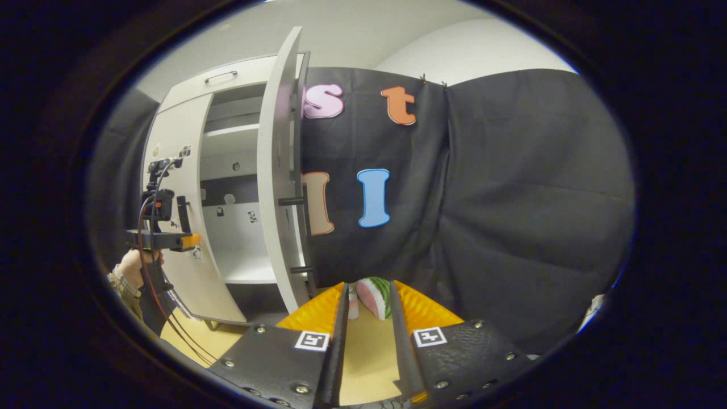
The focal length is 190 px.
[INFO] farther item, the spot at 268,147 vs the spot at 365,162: the spot at 365,162
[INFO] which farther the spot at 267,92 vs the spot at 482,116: the spot at 482,116
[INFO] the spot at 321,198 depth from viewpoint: 65.2 centimetres
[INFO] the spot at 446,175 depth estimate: 76.0 centimetres
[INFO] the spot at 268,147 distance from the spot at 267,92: 7.0 centimetres
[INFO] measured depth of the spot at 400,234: 76.4 centimetres
